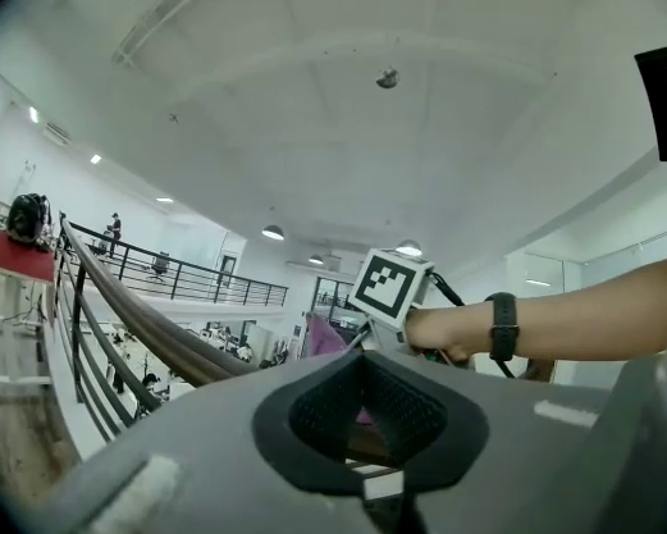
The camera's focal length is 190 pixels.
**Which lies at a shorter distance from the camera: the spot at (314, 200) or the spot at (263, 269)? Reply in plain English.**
When the spot at (314, 200) and the spot at (263, 269) are compared by distance to the camera, the closer is the spot at (314, 200).

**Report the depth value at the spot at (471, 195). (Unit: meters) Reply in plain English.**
The spot at (471, 195) sits 3.08 m from the camera.

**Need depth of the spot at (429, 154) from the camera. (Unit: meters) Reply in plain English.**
The range from the camera to the spot at (429, 154) is 2.61 m.

